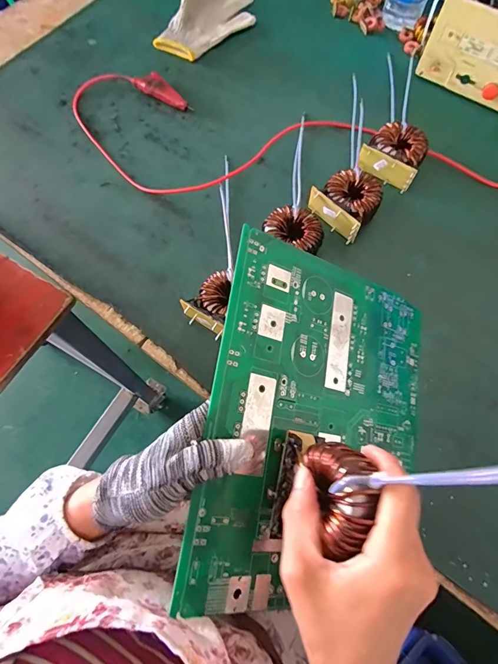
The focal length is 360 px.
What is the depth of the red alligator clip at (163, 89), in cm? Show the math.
Opposite edges: (142, 77), (186, 110)
Actual size ≈ 8.1 cm
Apparent size = sqrt((186 - 142)^2 + (110 - 77)^2) = 55 px
Distance from the camera = focal length * actual size / apparent size = 360 * 8.1 / 55 = 53.0 cm
